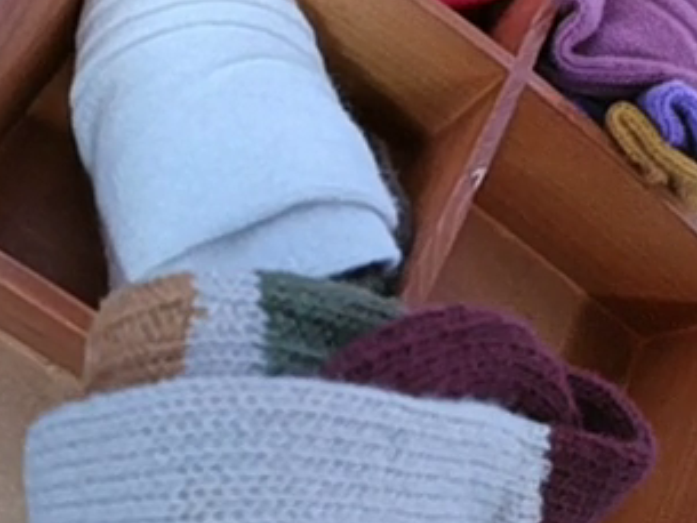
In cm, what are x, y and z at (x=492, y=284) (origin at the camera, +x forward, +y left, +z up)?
(19.6, -3.7, -0.5)

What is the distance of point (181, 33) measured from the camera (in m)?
0.141

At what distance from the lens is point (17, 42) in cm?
13.4

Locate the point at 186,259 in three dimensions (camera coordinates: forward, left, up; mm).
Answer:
(126, 27, 1)

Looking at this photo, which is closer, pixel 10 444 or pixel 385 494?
pixel 385 494

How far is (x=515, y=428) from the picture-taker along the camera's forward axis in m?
0.075

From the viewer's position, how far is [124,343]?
0.072 meters

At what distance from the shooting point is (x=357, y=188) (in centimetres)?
13.6

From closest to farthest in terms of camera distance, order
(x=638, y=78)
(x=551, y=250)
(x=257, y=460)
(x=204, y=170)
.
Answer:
(x=257, y=460)
(x=204, y=170)
(x=638, y=78)
(x=551, y=250)

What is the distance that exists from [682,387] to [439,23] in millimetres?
106

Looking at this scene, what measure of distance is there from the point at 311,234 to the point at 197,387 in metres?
0.072

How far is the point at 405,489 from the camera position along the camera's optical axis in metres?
0.064

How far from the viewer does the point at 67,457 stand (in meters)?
0.061

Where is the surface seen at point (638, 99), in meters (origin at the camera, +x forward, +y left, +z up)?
(0.158, -0.063, 0.036)

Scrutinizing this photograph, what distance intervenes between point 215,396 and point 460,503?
2.6 centimetres

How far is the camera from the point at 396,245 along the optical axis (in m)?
0.141

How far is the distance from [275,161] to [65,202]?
59 mm

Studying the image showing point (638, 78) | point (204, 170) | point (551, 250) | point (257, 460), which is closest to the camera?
point (257, 460)

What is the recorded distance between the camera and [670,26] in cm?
16.7

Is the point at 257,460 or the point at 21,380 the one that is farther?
the point at 21,380

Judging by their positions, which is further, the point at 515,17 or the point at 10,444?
the point at 515,17

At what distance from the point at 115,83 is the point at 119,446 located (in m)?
0.098

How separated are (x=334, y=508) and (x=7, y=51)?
0.370ft
